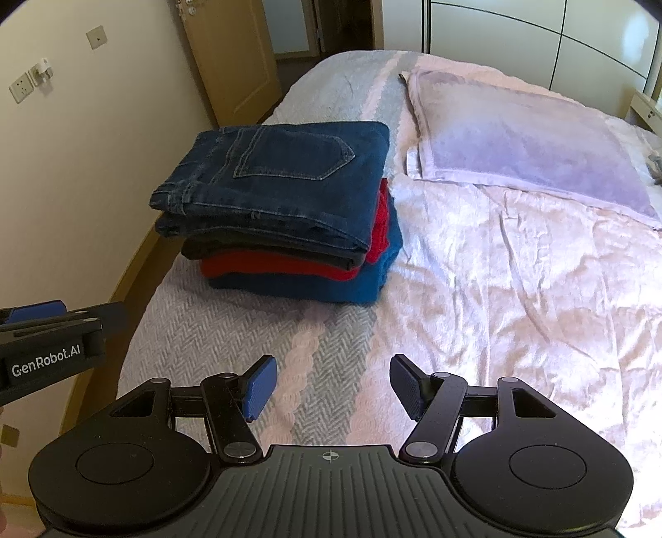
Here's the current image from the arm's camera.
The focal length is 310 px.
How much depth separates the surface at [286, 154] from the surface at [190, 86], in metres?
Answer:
0.937 m farther.
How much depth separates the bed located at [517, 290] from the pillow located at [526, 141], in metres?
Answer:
0.074 m farther.
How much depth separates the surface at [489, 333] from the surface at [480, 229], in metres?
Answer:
0.098 m farther.
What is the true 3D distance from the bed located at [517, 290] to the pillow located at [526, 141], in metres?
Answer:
I get 0.335 m.
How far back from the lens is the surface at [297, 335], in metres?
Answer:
It's roughly 0.431 m from the lens.
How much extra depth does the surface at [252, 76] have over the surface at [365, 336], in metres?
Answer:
Around 1.265 m deeper.
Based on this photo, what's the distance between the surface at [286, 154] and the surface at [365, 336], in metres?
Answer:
Close to 0.266 m.
